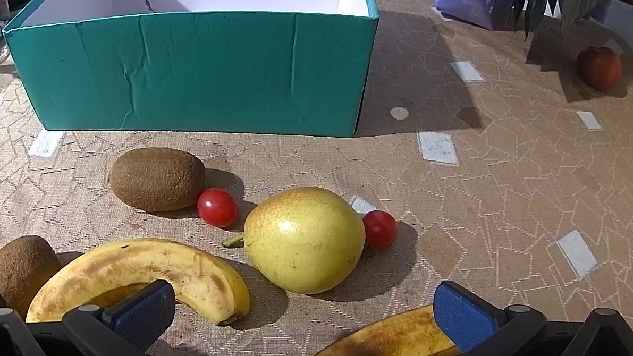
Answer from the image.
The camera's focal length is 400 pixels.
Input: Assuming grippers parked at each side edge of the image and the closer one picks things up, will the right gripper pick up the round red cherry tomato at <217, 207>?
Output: no
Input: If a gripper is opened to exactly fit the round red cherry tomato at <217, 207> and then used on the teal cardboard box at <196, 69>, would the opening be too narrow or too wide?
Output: too narrow
